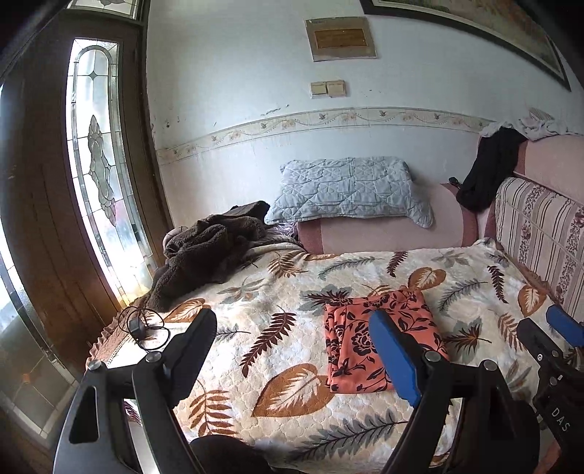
Is it more than 60 cm from the camera to pixel (x=105, y=188)?

yep

Where in the image can you see an orange cloth?

(x=365, y=346)

Point to the grey quilted pillow.

(x=347, y=190)

